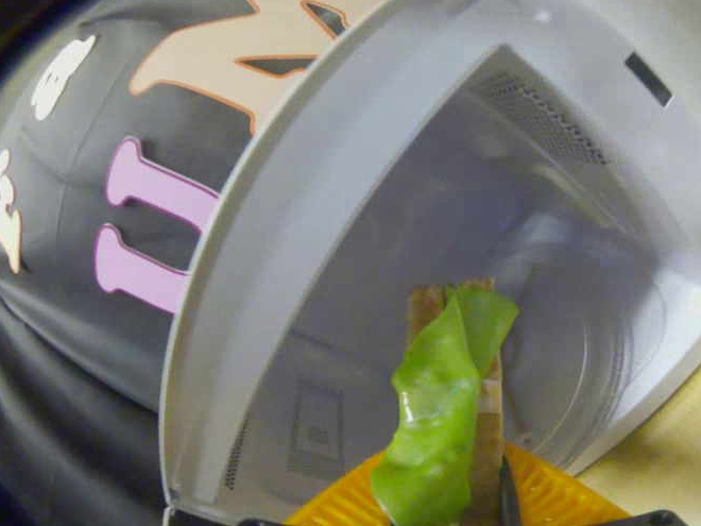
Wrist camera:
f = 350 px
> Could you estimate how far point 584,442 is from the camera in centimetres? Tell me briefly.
Its depth is about 13.7 cm.
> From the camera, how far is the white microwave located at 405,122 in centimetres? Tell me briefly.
7.0 cm, roughly.
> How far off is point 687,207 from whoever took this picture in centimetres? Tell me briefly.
Close to 8.2 cm.
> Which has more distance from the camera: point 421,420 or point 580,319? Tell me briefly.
The more distant is point 580,319.
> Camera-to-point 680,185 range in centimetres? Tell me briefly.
That's 7.7 cm.
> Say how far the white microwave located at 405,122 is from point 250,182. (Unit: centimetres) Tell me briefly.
About 3.8 cm apart.
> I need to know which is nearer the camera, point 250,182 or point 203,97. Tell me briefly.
Point 250,182 is nearer the lens.
